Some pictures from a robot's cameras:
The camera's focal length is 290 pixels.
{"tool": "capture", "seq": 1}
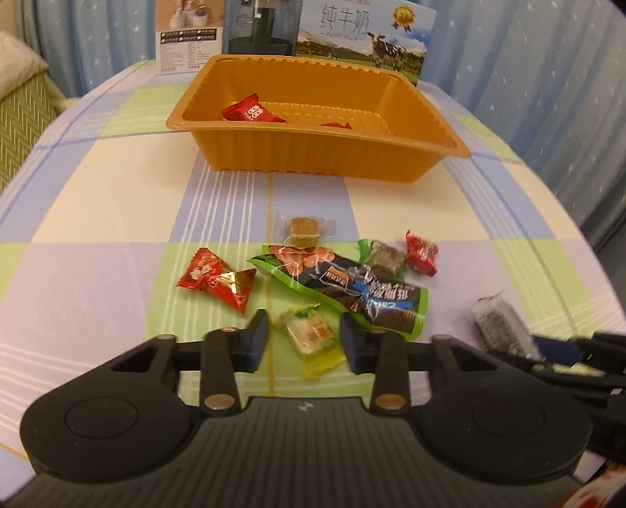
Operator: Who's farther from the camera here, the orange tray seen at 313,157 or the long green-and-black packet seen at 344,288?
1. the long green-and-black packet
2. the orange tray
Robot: 2. the orange tray
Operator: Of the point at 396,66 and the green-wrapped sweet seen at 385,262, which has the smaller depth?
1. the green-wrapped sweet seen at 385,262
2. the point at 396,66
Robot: 1. the green-wrapped sweet seen at 385,262
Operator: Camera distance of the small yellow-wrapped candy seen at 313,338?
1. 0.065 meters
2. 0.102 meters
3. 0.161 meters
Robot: 3. 0.161 meters
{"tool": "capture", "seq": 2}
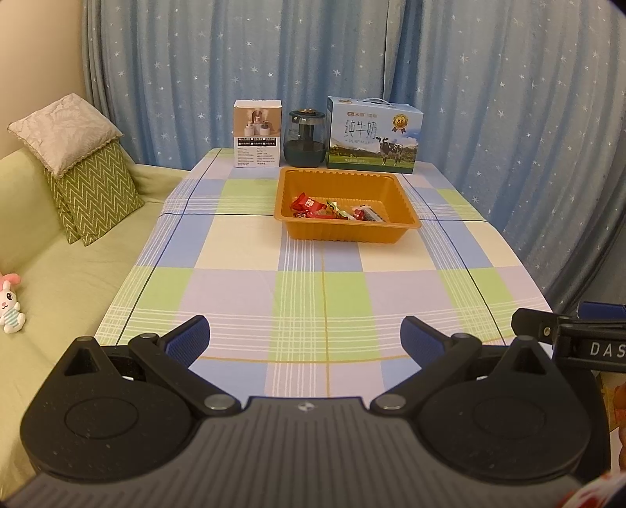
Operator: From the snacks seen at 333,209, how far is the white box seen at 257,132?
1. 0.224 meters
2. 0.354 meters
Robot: 2. 0.354 meters
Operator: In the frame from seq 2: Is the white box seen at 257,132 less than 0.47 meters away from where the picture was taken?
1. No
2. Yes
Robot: 1. No
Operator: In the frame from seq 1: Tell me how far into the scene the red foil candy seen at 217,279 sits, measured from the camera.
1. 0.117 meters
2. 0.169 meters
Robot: 2. 0.169 meters
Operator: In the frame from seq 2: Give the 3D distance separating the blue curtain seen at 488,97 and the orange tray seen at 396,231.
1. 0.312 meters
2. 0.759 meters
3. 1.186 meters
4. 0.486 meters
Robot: 2. 0.759 meters
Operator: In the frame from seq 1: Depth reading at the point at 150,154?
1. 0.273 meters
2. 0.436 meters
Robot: 1. 0.273 meters
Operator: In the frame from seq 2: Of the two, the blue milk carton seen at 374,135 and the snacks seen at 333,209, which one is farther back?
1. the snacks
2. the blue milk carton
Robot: 2. the blue milk carton
